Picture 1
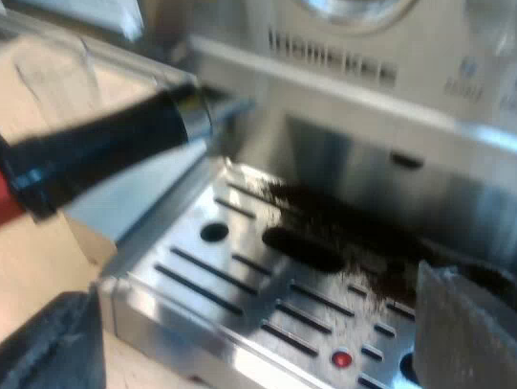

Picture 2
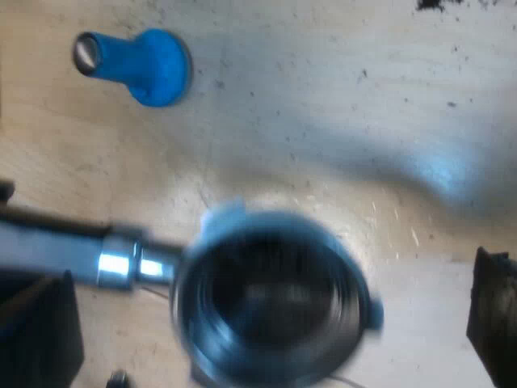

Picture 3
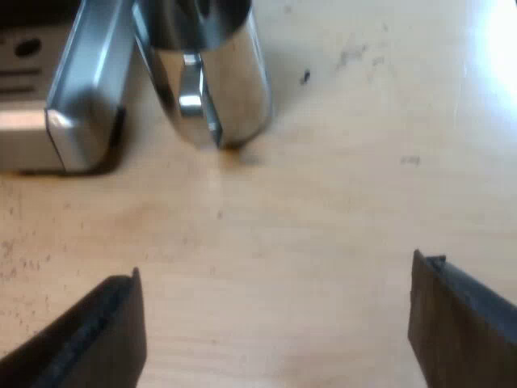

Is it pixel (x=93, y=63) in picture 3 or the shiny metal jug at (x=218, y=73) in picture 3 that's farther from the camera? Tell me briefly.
Pixel (x=93, y=63) in picture 3 is the more distant one.
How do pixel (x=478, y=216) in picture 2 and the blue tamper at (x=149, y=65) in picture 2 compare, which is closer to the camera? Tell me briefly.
Pixel (x=478, y=216) in picture 2 is closer to the camera.
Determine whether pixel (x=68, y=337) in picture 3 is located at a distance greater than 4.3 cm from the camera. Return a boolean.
True
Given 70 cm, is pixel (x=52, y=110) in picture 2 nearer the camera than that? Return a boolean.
True
